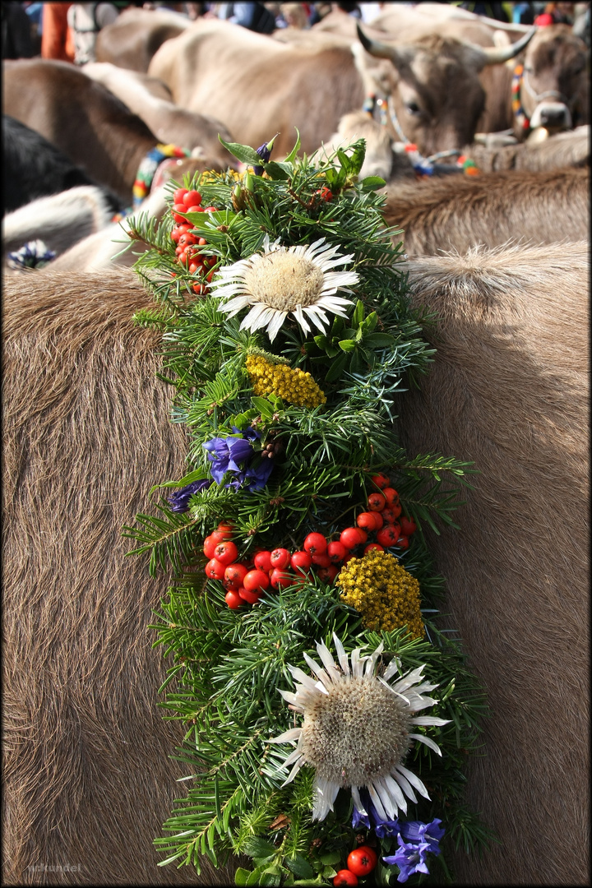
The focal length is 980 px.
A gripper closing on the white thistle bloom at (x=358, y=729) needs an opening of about 4 in.
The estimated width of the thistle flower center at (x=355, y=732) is 2 in.
